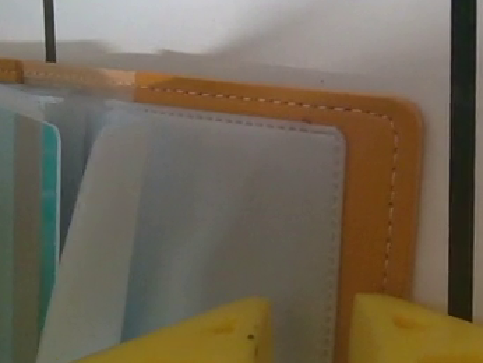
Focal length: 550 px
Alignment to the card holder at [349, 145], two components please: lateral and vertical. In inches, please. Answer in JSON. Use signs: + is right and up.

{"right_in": 0, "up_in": 1}

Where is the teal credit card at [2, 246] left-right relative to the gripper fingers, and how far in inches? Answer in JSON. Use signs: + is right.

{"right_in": -3}

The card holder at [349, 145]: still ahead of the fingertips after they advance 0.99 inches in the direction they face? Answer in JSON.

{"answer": false}

